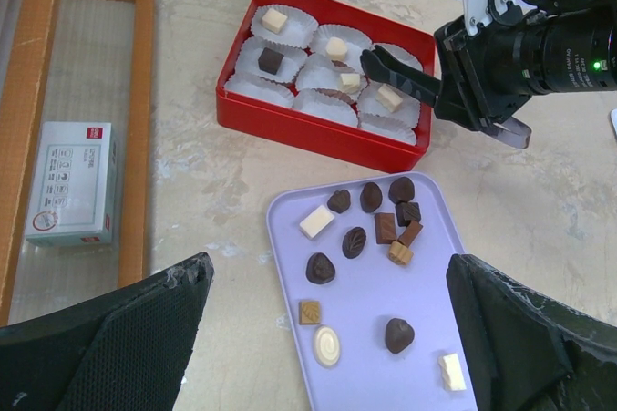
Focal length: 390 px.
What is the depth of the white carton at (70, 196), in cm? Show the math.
Physical size ~ 11.4 cm
Endpoints: (68, 245), (75, 122)
Size in the image = sqrt((75 - 68)**2 + (245 - 122)**2) = 123 px
Distance = focal length * physical size / size in the image = 390 * 11.4 / 123 = 36.1 cm
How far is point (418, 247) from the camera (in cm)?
46.3
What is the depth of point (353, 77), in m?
0.52
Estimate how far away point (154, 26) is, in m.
0.49
